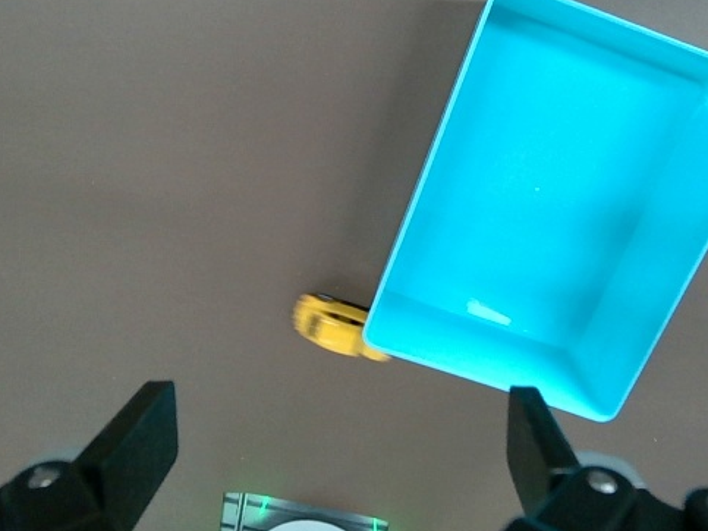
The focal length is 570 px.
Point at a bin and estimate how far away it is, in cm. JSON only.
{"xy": [572, 173], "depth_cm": 54.7}
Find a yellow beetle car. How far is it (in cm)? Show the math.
Pixel: (329, 326)
Edges: (335, 353), (349, 304)
Apparent size = sqrt((349 - 335)^2 + (353 - 304)^2) = 51 px
Actual size ≈ 5.2 cm
Depth = focal length * actual size / apparent size = 570 * 5.2 / 51 = 58.1 cm
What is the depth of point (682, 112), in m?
0.53
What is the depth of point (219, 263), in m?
0.59
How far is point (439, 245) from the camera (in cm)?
57.1
